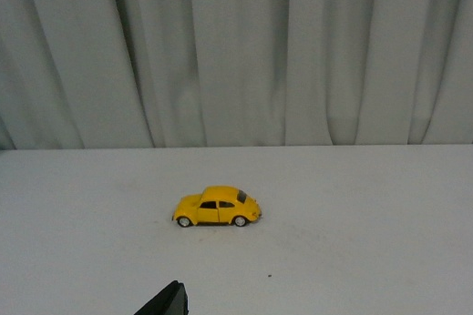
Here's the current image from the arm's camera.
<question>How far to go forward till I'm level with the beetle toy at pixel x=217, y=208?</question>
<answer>About 325 mm.</answer>
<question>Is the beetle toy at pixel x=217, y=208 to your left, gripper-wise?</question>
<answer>Yes.</answer>
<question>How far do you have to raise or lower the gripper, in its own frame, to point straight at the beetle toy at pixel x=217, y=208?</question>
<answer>172 mm down.</answer>
